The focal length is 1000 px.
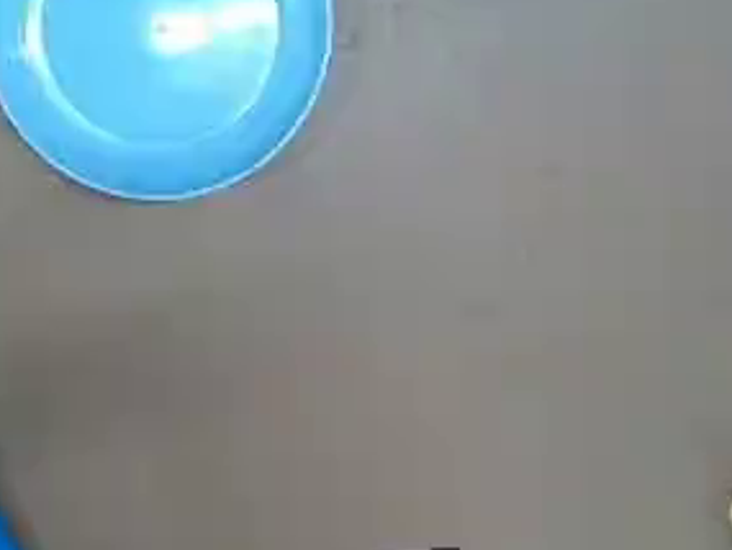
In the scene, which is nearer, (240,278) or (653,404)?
(240,278)

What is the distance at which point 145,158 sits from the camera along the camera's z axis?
572 mm

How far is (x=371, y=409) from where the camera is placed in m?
0.631

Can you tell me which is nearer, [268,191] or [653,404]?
[268,191]

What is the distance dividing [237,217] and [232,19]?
0.117 m

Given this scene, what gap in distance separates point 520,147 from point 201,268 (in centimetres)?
20.5

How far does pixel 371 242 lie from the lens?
0.612m

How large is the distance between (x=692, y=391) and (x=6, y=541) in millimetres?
439

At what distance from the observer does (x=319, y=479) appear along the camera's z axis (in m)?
0.634

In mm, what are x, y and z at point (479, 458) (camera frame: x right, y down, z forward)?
(69, 116, 648)

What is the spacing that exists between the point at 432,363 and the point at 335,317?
6.8 centimetres

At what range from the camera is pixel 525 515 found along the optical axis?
660mm

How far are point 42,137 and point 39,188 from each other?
0.118ft

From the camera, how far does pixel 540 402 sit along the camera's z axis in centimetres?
64.7

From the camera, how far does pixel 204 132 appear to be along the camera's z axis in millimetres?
578

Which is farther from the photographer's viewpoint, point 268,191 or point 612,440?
point 612,440

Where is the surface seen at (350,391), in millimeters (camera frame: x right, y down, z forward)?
(-11, 73, 627)

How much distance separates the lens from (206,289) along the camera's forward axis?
601 mm

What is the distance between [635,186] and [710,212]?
50 mm

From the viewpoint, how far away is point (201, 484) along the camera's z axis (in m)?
0.622

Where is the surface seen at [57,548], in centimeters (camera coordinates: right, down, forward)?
(-19.7, 17.5, 61.5)
